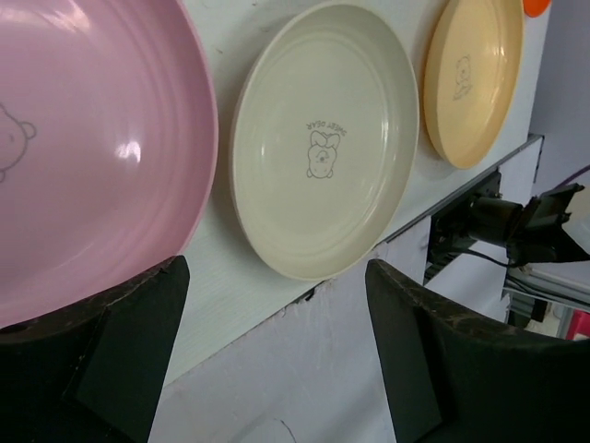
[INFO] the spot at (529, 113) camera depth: 59.1 cm
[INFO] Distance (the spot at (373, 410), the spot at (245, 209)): 40.6 cm
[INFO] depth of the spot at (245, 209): 24.1 cm
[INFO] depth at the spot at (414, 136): 32.4 cm
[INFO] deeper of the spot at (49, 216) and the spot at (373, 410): the spot at (373, 410)
